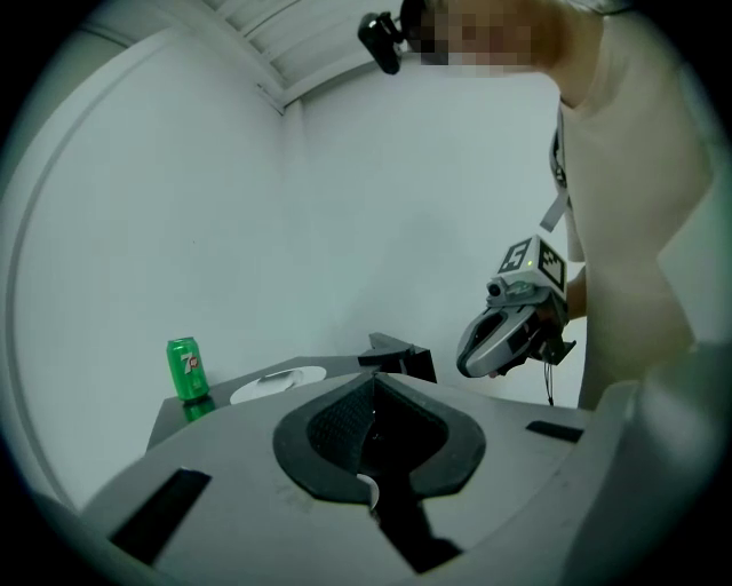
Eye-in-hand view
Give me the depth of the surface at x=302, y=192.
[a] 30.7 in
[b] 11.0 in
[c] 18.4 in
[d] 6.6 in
[a]
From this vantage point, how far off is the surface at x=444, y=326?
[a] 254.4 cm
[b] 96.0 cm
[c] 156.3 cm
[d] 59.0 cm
[d]
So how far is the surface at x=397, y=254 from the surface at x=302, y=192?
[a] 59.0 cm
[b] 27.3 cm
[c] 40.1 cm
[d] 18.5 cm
[a]
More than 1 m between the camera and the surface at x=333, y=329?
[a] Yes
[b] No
[b]
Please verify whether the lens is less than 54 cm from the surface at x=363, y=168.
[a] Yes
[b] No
[b]
